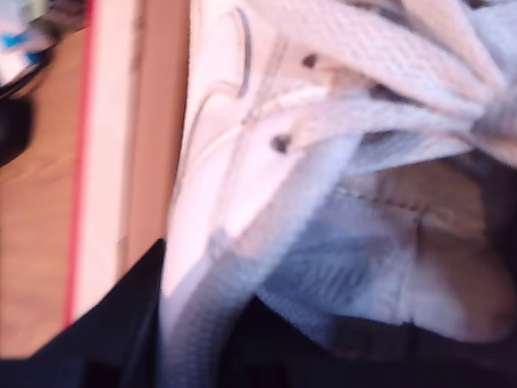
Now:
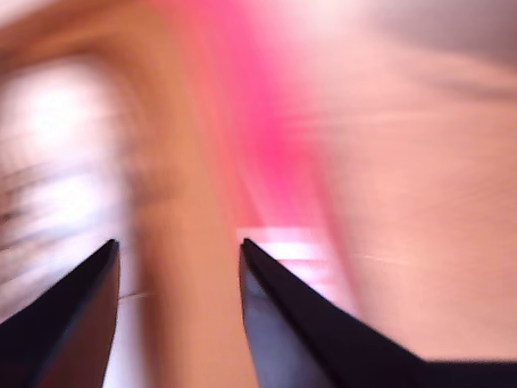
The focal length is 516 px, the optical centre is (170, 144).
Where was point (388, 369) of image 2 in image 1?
on the gripper
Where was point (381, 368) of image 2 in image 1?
on the gripper
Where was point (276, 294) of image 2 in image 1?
on the gripper
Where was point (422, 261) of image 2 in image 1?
out of view
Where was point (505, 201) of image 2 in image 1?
out of view
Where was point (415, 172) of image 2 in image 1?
out of view
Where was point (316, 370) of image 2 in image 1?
on the gripper
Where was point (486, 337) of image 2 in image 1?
out of view
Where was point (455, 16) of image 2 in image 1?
out of view
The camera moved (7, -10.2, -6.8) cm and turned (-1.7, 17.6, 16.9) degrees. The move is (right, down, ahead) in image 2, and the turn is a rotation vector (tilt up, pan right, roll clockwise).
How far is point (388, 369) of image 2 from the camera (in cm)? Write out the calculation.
Match in image 1: it moves with the camera, so can't triangulate
Estimated depth ≈ 6.2 cm
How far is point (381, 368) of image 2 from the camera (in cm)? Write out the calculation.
Match in image 1: it moves with the camera, so can't triangulate
Estimated depth ≈ 6.4 cm
